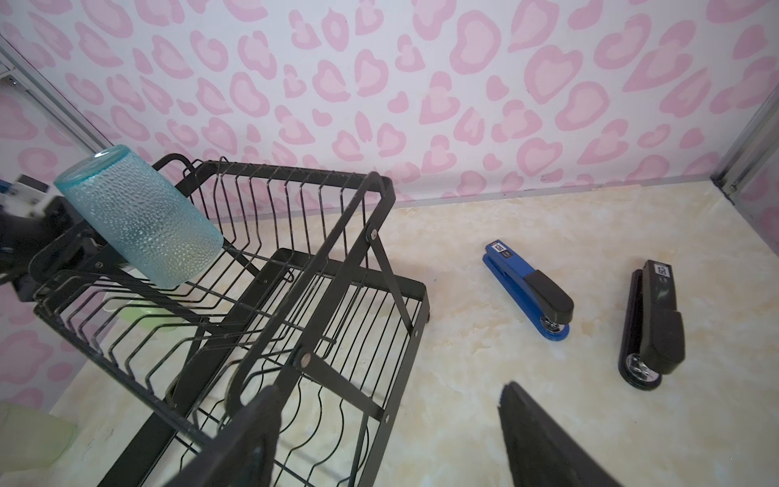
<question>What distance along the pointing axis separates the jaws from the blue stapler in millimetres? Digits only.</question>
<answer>213</answer>
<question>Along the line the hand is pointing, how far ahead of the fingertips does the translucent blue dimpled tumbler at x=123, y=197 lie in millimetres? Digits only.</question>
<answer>164</answer>
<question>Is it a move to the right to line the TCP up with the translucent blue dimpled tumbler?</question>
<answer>no</answer>
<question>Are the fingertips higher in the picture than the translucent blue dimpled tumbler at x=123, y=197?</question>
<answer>no</answer>
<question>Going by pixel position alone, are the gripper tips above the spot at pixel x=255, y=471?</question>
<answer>yes</answer>
